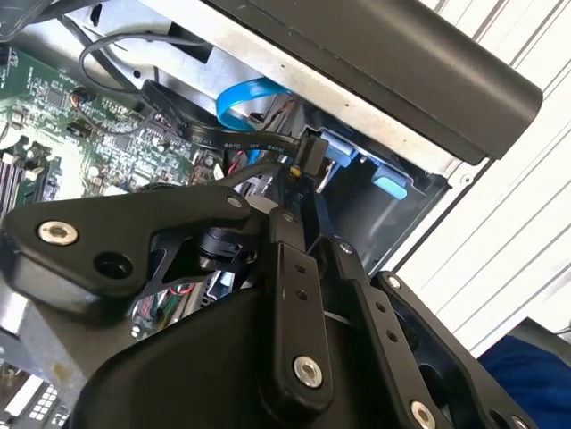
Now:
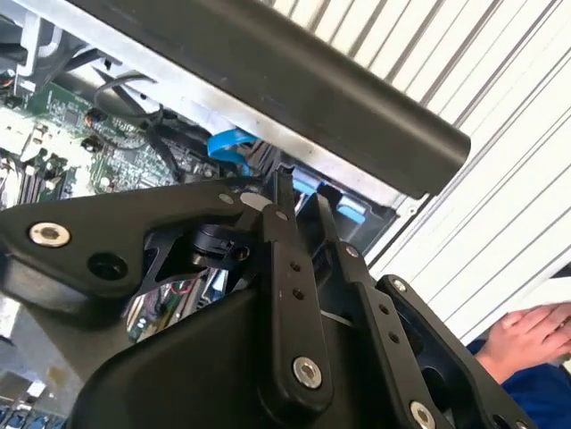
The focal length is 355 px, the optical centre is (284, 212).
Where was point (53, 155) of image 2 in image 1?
[35, 143]
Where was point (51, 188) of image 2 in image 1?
[32, 179]
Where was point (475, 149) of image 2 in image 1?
hidden
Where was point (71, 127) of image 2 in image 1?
[55, 109]
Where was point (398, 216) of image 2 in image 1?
[450, 187]
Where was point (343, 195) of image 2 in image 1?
[378, 166]
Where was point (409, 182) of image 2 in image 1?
[465, 144]
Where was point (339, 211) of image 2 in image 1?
[375, 184]
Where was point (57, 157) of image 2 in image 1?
[40, 146]
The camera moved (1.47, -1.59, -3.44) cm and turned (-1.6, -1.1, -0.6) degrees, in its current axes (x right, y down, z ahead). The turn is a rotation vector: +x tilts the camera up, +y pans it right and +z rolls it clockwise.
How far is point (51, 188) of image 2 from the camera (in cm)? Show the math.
In image 1: (32, 179)
Lens distortion: small
With the camera's turn undone = (32, 179) rotated by (1.6, 1.1, 0.6) degrees = (42, 167)
Shift in y = 167 - 188 = -21 px
Pixels from centre = 167 - 212 = -45 px
Depth = (focal length · move down - pixels from centre · move ahead) / shift = (355 · (-1.59) - (-45) · (-3.44)) / (-21) = (-564.45 - 154.8) / (-21) = -719.25 / (-21) = 34.2 cm
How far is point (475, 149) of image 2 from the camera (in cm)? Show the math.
In image 1: hidden, so can't triangulate
Depth by eye ≈ 33.3 cm
